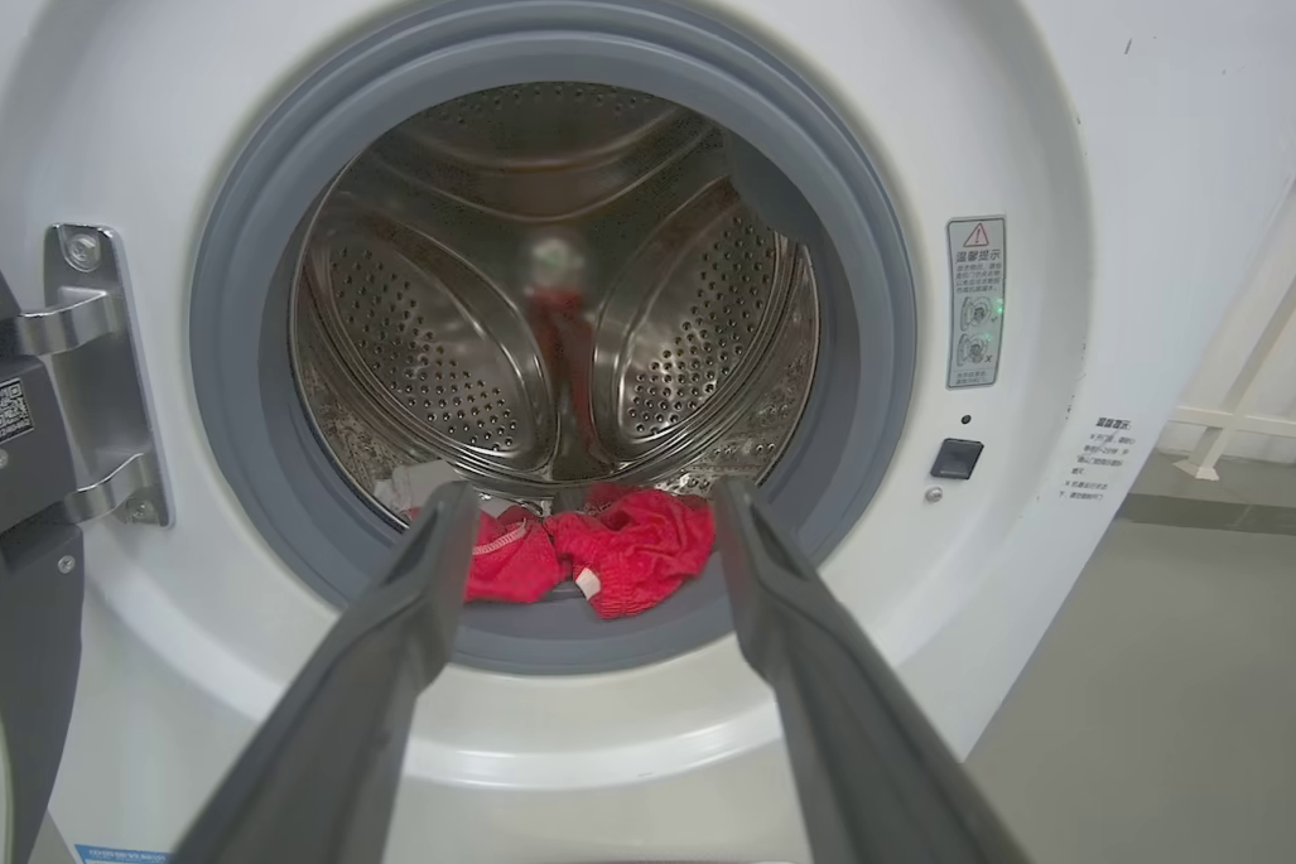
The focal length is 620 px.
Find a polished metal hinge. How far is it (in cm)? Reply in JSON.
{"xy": [73, 332], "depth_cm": 22.6}
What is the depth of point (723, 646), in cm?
35.1
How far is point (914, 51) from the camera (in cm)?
22.2
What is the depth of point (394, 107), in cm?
22.0
